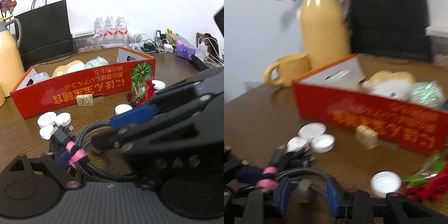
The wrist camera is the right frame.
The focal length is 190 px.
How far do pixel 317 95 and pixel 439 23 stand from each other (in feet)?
1.723

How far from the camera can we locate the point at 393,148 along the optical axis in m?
0.251

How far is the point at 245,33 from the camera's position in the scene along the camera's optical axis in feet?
3.492

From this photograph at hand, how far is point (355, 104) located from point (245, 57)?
1173 millimetres

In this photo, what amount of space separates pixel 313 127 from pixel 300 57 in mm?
282

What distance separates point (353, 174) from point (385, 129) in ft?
0.251

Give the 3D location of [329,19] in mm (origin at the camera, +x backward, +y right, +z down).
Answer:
(-487, -9, -258)

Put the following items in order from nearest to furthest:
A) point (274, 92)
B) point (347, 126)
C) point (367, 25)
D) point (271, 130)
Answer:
point (347, 126)
point (271, 130)
point (274, 92)
point (367, 25)

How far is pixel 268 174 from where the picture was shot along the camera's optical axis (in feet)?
0.553

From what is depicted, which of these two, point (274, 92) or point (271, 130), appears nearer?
point (271, 130)

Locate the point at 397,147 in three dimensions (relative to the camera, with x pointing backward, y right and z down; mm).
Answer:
(-251, 85, 46)

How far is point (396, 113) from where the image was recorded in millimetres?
229

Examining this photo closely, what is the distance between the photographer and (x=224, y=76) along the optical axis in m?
1.460

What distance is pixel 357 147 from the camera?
0.259 m

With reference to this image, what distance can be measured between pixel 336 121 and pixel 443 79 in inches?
10.29

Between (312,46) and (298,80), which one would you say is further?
(312,46)

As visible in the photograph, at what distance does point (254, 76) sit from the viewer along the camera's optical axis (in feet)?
3.951

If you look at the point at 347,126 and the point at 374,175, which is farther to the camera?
the point at 347,126

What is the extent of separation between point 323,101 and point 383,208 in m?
0.227

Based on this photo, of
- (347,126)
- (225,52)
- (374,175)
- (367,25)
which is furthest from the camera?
(225,52)

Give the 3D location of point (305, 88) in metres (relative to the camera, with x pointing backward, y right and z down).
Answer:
(-0.307, -0.048, -0.039)

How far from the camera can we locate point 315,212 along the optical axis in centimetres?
17.1

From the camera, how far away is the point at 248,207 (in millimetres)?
68
